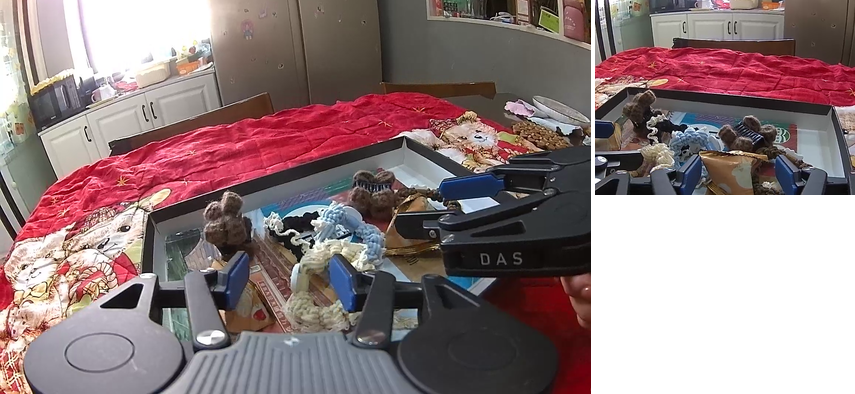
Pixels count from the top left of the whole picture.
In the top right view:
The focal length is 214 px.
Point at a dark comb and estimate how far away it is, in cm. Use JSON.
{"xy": [749, 132], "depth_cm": 22.6}
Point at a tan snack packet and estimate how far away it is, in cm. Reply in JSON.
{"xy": [733, 178], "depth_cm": 14.6}
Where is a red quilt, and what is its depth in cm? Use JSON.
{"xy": [755, 73], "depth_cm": 43.0}
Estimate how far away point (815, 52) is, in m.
1.256
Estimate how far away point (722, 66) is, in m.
0.481
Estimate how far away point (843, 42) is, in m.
1.160
